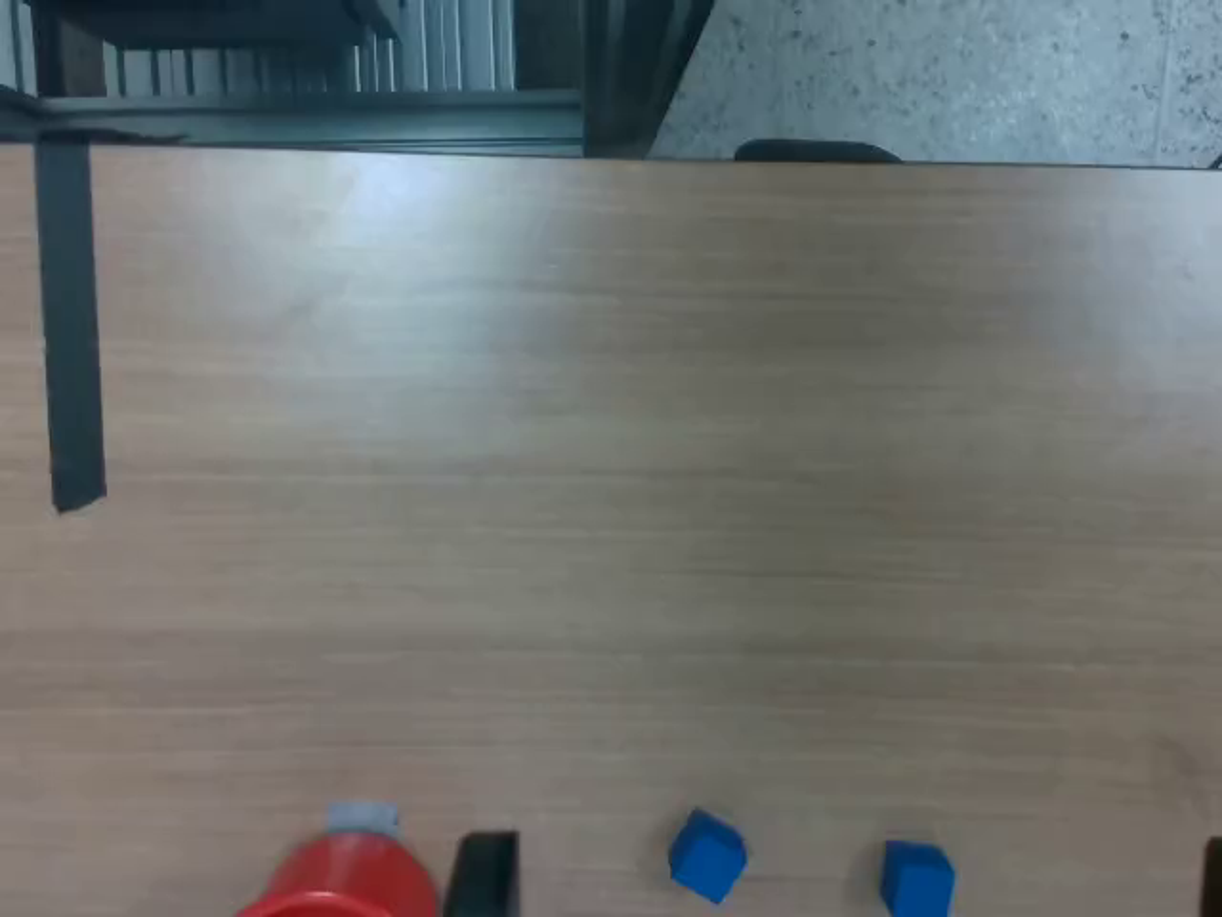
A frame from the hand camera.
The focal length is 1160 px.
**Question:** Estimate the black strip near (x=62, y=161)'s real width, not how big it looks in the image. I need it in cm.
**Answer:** Around 2 cm across.

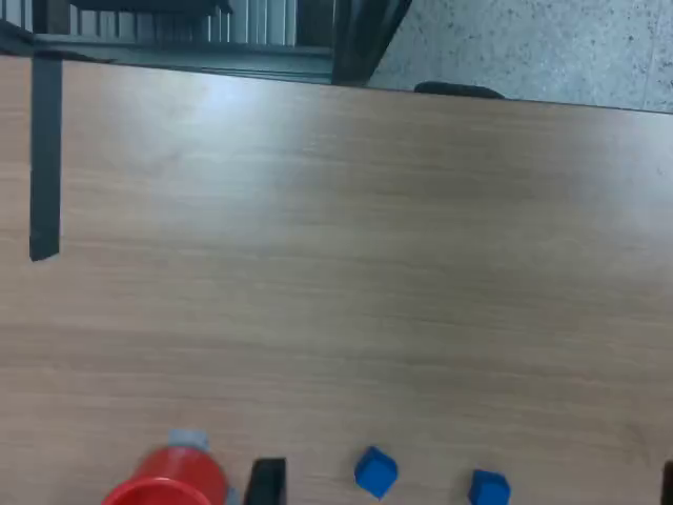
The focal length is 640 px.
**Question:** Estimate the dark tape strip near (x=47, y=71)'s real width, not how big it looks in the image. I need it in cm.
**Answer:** Around 2 cm across.

